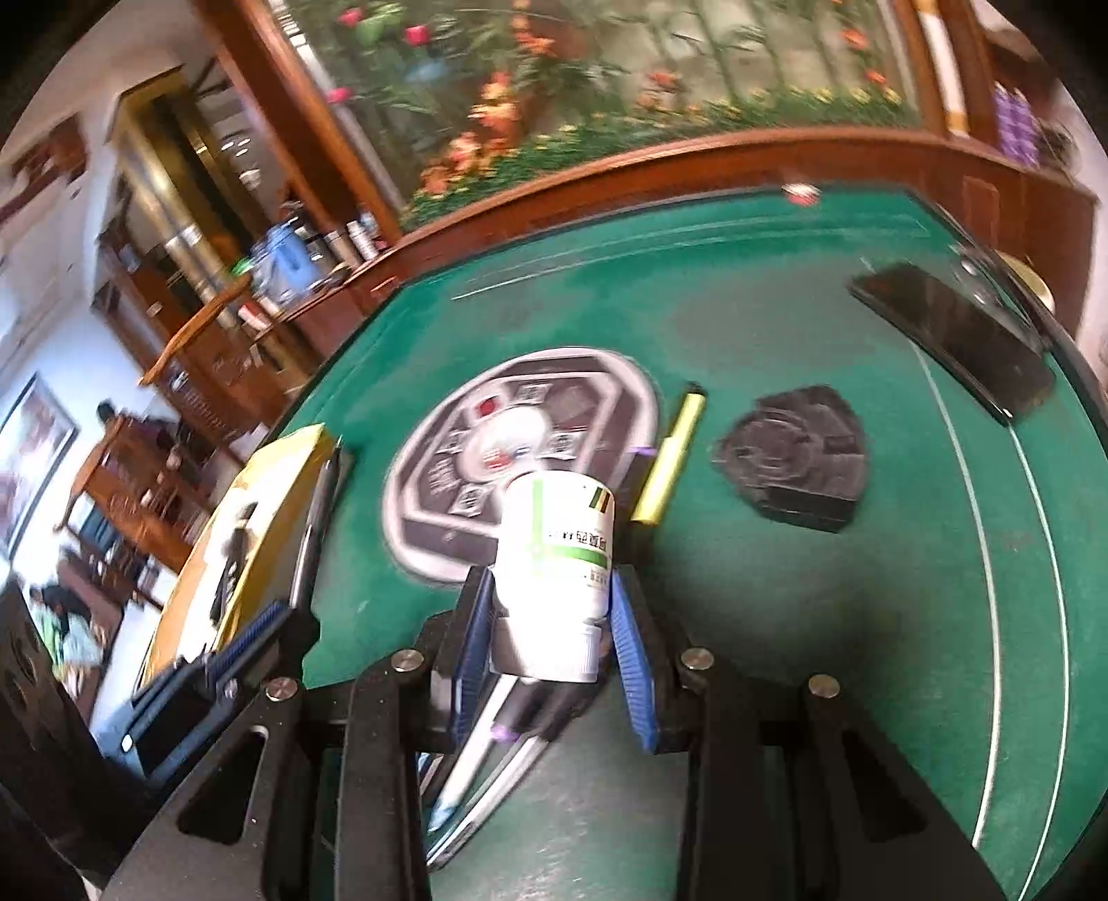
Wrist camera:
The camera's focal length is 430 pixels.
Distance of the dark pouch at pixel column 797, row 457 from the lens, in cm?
14.8 cm
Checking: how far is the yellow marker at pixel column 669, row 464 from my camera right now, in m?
0.198 m
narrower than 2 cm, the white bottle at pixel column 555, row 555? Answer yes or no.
No
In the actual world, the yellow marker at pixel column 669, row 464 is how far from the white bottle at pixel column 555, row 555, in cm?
10.7 cm
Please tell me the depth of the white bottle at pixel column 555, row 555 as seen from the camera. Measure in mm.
108 mm
